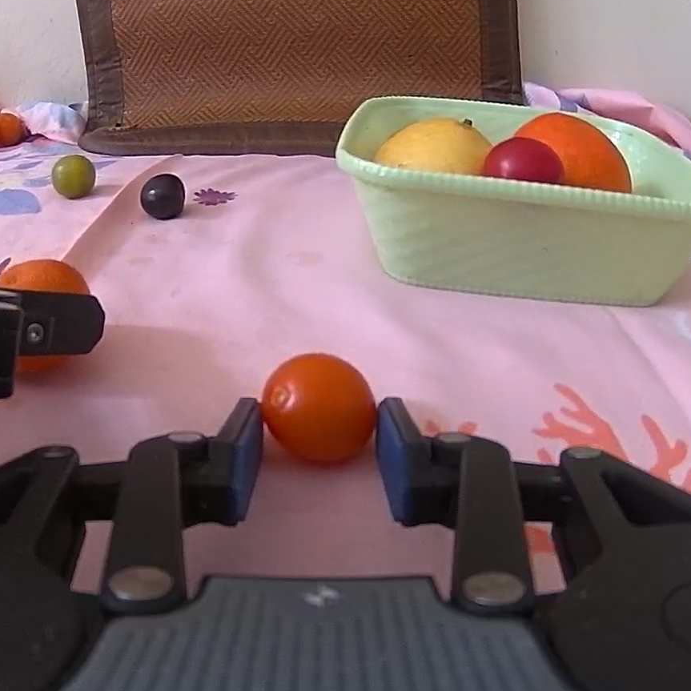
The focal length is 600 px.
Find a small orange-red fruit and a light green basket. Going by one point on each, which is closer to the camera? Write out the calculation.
Small orange-red fruit: pixel (319, 403), depth: about 13.2 cm
Light green basket: pixel (531, 255), depth: about 21.7 cm
Comparison: 13.2 < 21.7
Answer: small orange-red fruit
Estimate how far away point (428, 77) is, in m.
0.480
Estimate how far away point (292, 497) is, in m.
0.140
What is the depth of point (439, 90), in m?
0.481
